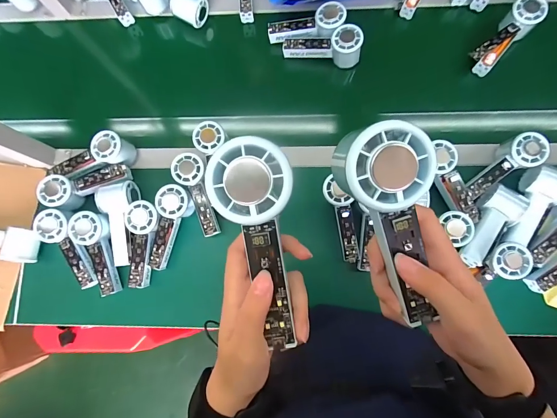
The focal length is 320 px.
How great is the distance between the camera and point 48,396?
47.48 inches

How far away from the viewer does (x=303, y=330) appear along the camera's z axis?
0.24 m

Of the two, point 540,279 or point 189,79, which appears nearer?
point 540,279

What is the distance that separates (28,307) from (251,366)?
0.58 m

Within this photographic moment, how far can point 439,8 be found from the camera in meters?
0.66

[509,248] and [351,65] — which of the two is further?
[351,65]

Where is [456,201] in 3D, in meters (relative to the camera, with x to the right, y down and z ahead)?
(0.298, -0.012, 0.529)

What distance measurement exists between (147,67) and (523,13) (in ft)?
3.11

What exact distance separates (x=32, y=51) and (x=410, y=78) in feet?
3.26

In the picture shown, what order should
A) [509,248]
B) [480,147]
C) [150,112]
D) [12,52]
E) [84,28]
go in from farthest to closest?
[150,112] > [12,52] > [84,28] > [480,147] > [509,248]

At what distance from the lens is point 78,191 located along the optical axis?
1.865 feet

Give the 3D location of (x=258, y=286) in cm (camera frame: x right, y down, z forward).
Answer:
(-1.4, 5.3, 21.7)

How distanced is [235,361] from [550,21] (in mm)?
942

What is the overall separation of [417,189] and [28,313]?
69.9 centimetres

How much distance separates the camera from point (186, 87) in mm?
1084

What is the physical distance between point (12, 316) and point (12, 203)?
8.89 inches

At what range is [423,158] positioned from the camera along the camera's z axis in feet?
0.67

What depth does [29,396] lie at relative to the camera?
3.880 feet

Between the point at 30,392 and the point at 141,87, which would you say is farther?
the point at 30,392

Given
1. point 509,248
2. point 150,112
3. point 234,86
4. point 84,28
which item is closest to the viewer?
point 509,248

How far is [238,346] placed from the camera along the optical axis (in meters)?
0.22

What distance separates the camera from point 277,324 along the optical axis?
0.23 m

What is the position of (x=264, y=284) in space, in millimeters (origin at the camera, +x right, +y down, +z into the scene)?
(-10, 52, 217)
